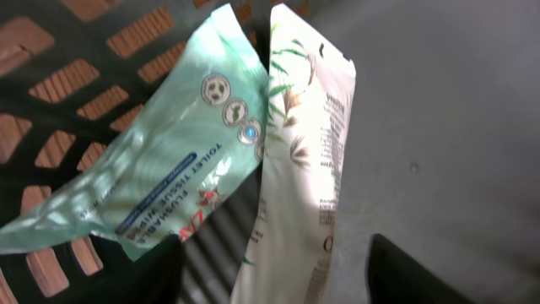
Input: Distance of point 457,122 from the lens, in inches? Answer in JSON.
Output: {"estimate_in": 7.0}
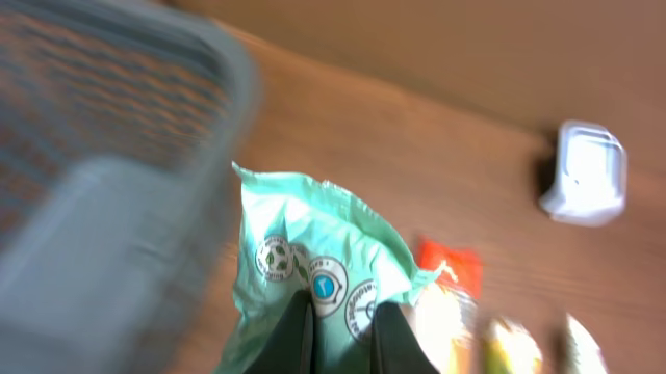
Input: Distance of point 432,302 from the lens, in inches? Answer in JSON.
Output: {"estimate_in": 16.9}
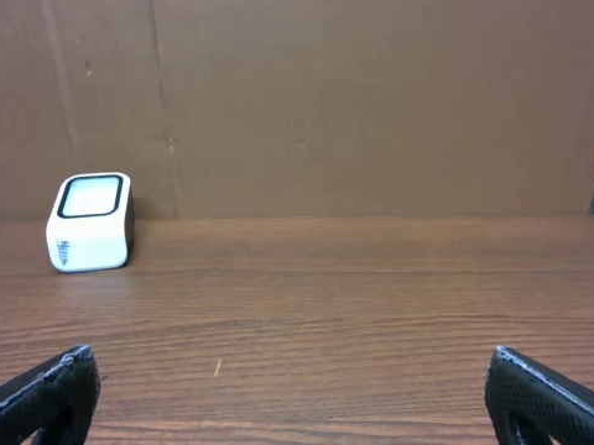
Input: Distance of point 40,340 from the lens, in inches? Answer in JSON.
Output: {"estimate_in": 14.8}
